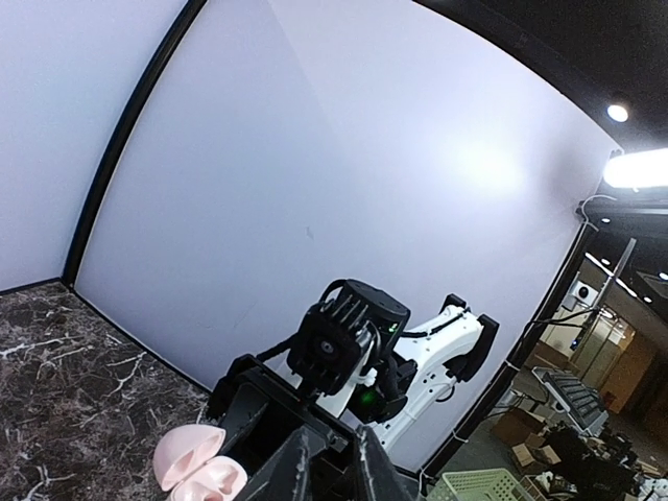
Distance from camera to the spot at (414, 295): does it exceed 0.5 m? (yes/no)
yes
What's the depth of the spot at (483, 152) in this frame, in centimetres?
64.8
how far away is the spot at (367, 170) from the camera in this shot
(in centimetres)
68.2
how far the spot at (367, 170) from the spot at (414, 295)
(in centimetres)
26.3
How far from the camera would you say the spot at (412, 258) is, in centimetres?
68.9
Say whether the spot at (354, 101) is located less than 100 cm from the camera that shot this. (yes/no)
yes
